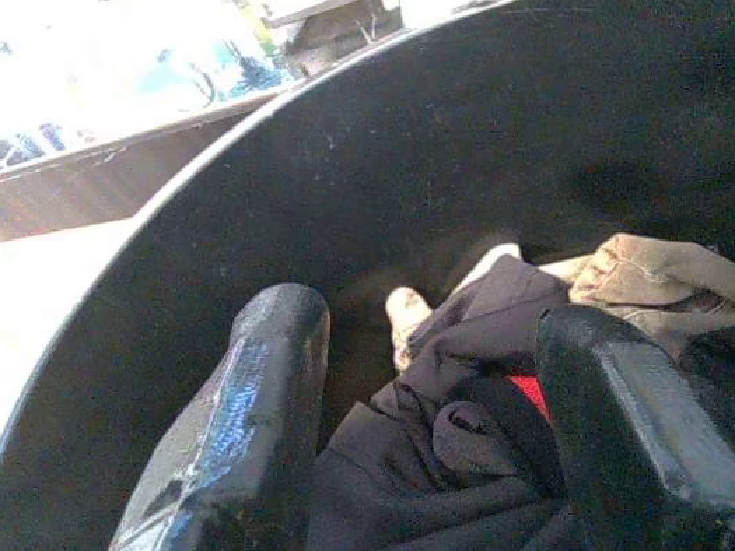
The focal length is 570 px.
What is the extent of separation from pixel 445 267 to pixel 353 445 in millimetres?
117

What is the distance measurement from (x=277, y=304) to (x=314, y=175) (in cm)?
17.7

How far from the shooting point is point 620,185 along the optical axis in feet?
0.833

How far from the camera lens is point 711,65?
195mm

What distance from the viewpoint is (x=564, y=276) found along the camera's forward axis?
28.9 centimetres

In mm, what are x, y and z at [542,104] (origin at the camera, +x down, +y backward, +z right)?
(-74, -238, 75)

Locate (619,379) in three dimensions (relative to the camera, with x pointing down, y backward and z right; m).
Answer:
(0.013, -0.070, 0.031)

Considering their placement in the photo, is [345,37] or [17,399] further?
[345,37]

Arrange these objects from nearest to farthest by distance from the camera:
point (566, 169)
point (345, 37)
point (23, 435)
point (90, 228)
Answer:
point (23, 435) < point (566, 169) < point (345, 37) < point (90, 228)

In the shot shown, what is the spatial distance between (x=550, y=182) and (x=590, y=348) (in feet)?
0.670

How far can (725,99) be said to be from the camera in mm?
201

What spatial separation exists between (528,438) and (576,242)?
0.389 feet

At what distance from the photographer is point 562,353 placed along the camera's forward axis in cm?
8.9

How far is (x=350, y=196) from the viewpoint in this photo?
26.8cm

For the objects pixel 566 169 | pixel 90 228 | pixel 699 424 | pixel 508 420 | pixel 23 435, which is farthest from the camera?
pixel 90 228

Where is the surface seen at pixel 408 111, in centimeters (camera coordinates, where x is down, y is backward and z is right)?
(-7.3, -24.8, 1.8)

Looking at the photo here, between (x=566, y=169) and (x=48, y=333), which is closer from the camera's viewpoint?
(x=48, y=333)

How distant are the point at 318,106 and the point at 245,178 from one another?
0.142 feet

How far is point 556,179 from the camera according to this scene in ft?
0.865

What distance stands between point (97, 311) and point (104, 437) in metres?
0.044

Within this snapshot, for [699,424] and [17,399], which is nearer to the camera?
[699,424]

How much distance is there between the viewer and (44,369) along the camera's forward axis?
187mm

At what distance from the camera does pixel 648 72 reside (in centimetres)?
21.0
